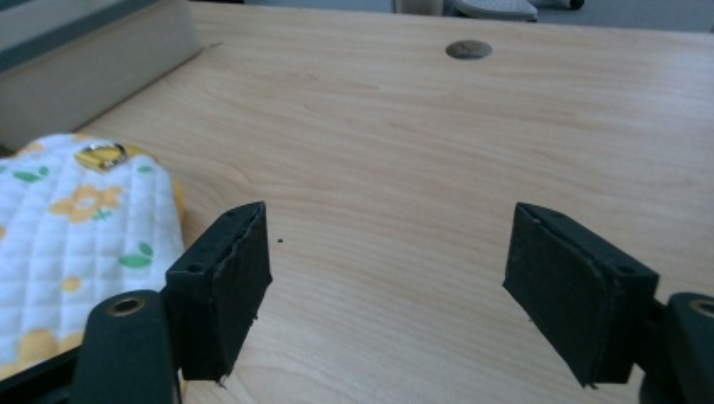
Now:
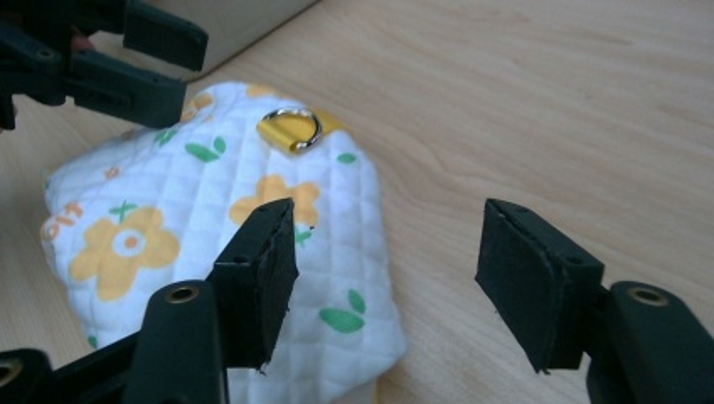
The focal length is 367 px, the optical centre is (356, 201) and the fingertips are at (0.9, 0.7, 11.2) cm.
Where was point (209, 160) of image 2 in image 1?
[34, 181]
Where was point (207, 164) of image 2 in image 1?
[33, 183]
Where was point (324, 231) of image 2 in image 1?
[123, 211]
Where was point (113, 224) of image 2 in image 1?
out of view
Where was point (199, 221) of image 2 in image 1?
[24, 216]
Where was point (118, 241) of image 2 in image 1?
out of view
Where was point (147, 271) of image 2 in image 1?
out of view
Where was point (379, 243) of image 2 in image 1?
[171, 219]
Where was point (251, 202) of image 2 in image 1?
[69, 201]
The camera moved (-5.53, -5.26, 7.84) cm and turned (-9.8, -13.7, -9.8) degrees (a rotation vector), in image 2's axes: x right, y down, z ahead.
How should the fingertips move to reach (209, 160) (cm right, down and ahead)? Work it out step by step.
In image 1: (34, 181)
Lens distortion: small
Corrected for the turn = (34, 181) rotated by (9.8, 13.7, 9.8) degrees = (168, 83)
Disparity in y = 83 - 160 = -77 px
Pixels from centre = 83 - 201 = -118 px
Depth = (focal length × move down - pixels from centre × move ahead) / disparity = (367 × (-5.26) - (-118) × 7.84) / (-77) = (-1930.42 - (-925.12)) / (-77) = -1005.3 / (-77) = 13.1 cm
Right of the camera = (x - centre x) × depth / focal length = (209 - 356) × 13.1 / 367 = -5.2 cm
Down from the camera = (y - centre y) × depth / focal length = (160 - 201) × 13.1 / 367 = -1.5 cm
Offset = (right, down, depth) - fingertips = (-5.2, -1.5, 13.1) - (0.9, 0.7, 11.2) = (-6.1, -2.2, 1.9) cm
Is that point where the fingertips would close? no
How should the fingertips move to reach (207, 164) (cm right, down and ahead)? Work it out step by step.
In image 1: (33, 183)
Lens distortion: small
Corrected for the turn = (33, 183) rotated by (9.8, 13.7, 9.8) degrees = (168, 85)
Disparity in y = 85 - 164 = -79 px
Pixels from centre = 85 - 201 = -116 px
Depth = (focal length × move down - pixels from centre × move ahead) / disparity = (367 × (-5.26) - (-116) × 7.84) / (-79) = (-1930.42 - (-909.44)) / (-79) = -1020.98 / (-79) = 12.9 cm
Right of the camera = (x - centre x) × depth / focal length = (207 - 356) × 12.9 / 367 = -5.2 cm
Down from the camera = (y - centre y) × depth / focal length = (164 - 201) × 12.9 / 367 = -1.3 cm
Offset = (right, down, depth) - fingertips = (-5.2, -1.3, 12.9) - (0.9, 0.7, 11.2) = (-6.1, -2.0, 1.7) cm
Is that point where the fingertips would close? no
